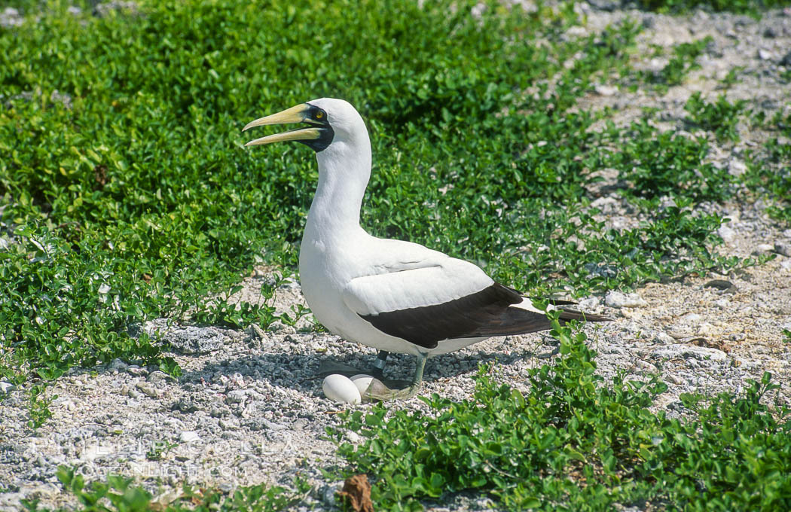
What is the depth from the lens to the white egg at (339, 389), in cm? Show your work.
Edges: (322, 390), (359, 390)
True size across the line of sight ≈ 19.3 cm
Apparent size = 359 - 322 = 37 px
Focal length ≈ 1650 px
Depth = focal length · true size / apparent size = 1650 · 19.3 / 37 = 860.7 cm
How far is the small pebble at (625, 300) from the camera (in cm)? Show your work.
Edges: (604, 298), (647, 302)
True size across the line of sight ≈ 28.6 cm
Apparent size = √((647 - 604)² + (302 - 298)²) = 43 px
Depth = focal length · true size / apparent size = 1650 · 28.6 / 43 = 1097.4 cm
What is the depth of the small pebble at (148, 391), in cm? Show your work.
Edges: (136, 383), (159, 396)
True size across the line of sight ≈ 14.2 cm
Apparent size = √((159 - 136)² + (396 - 383)²) = 26 px
Depth = focal length · true size / apparent size = 1650 · 14.2 / 26 = 901.2 cm
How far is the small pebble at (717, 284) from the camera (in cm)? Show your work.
Edges: (706, 283), (733, 286)
True size across the line of sight ≈ 18.9 cm
Apparent size = √((733 - 706)² + (286 - 283)²) = 27 px
Depth = focal length · true size / apparent size = 1650 · 18.9 / 27 = 1155.0 cm
